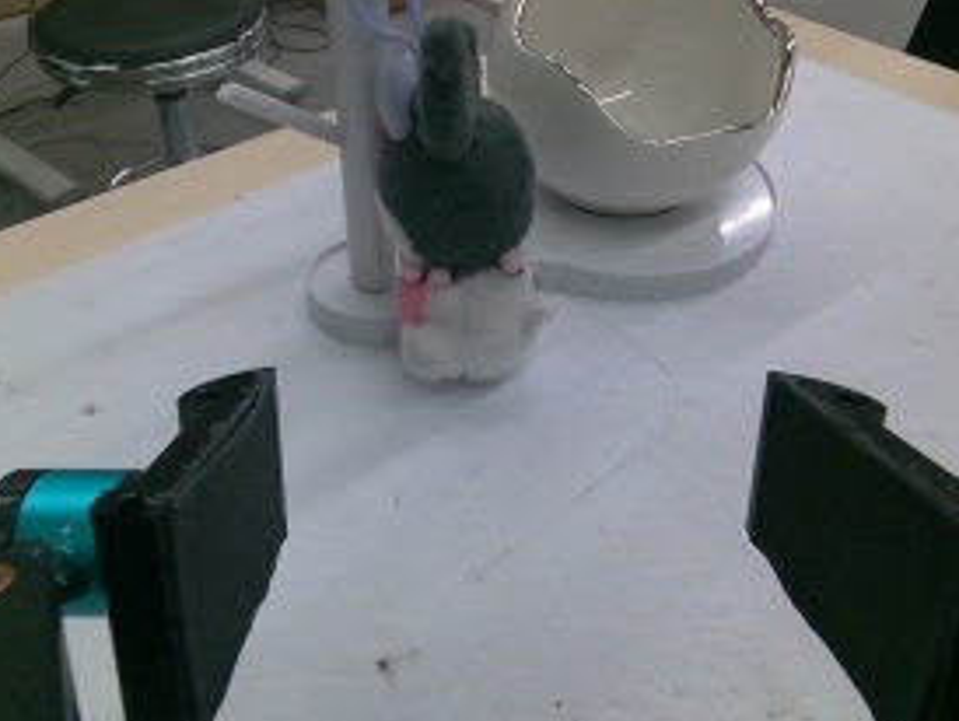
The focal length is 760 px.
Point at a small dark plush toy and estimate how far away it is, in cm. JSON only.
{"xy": [456, 183], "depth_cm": 24.8}
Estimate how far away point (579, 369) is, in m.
0.31
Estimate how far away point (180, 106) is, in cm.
113.8
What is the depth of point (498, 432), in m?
0.29
